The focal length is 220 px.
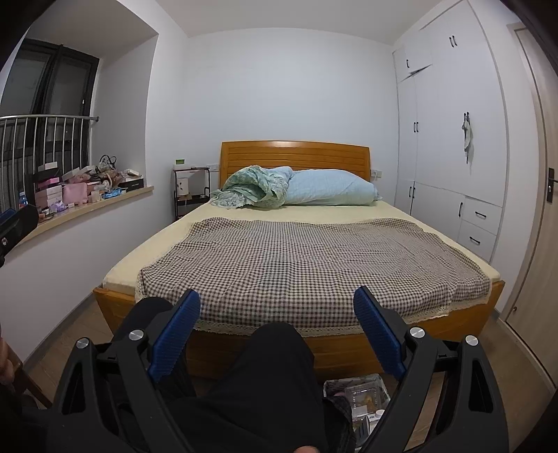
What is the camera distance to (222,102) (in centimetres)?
215.3

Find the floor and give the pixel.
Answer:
(522, 390)

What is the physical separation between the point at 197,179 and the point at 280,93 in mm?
1404

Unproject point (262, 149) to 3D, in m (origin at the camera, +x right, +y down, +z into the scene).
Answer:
(-0.173, -0.924, 2.285)

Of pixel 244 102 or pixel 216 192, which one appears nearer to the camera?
pixel 216 192

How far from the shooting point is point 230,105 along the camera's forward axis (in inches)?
85.38

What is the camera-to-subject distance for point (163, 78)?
1.621 m

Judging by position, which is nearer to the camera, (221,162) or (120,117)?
(120,117)

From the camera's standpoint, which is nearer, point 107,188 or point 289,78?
point 107,188

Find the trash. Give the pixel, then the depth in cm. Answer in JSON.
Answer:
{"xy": [359, 394], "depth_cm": 52.3}

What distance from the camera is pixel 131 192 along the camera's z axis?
1.471m

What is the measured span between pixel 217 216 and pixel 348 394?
4.076ft

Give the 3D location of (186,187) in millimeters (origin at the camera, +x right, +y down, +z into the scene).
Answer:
(-994, -473, 2136)

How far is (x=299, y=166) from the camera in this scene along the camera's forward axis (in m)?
2.314

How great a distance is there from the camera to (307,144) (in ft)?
7.441

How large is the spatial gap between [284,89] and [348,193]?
1501 millimetres

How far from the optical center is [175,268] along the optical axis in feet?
2.201

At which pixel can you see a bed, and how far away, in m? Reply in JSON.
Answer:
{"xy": [314, 265], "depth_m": 0.731}

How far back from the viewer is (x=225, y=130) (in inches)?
88.94

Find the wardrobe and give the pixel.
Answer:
[453,139]

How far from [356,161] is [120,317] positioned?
2.542 metres
